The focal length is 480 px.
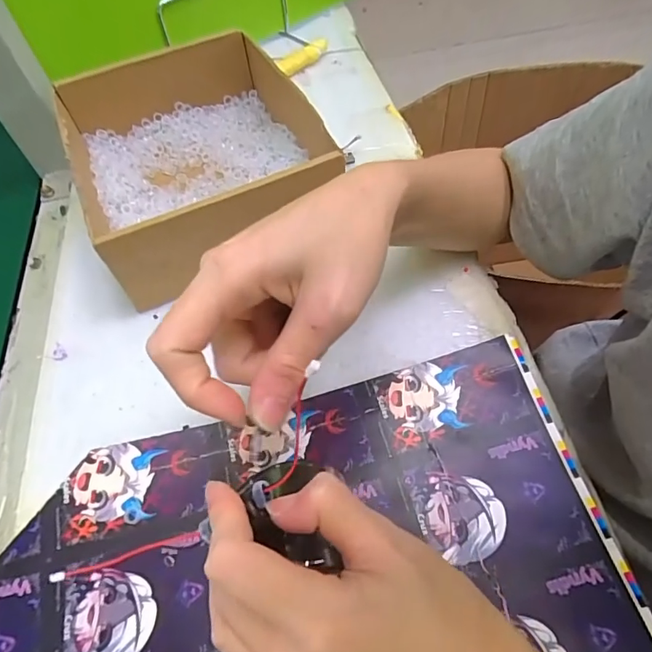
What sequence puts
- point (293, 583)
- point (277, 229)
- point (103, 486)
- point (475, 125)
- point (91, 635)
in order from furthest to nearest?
point (475, 125), point (103, 486), point (91, 635), point (277, 229), point (293, 583)

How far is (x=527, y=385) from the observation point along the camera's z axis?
27.2 centimetres

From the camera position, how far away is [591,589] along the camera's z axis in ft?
0.741

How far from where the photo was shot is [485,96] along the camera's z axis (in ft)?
2.854

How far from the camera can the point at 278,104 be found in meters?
0.405

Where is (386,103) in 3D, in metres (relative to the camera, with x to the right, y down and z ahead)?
(0.058, -0.212, 0.453)

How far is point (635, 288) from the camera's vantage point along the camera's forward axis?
238 mm

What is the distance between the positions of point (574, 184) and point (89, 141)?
39.3cm

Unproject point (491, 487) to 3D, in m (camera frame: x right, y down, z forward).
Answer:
(0.088, 0.086, 0.254)

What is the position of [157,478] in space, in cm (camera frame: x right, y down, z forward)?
(-9.5, 8.6, 26.8)

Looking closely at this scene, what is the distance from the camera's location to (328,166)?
1.012 feet

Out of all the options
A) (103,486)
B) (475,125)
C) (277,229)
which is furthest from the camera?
(475,125)

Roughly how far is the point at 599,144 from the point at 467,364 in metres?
0.135

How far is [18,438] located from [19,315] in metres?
0.102

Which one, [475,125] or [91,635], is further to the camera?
[475,125]

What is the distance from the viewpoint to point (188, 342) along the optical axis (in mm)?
164

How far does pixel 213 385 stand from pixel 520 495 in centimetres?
17.6

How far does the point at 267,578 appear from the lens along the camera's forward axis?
152mm

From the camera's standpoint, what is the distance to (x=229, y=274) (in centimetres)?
16.4

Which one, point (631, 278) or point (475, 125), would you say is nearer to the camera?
point (631, 278)

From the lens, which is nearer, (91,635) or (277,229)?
(277,229)

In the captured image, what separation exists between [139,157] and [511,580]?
0.425 meters

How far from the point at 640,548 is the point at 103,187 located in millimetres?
442
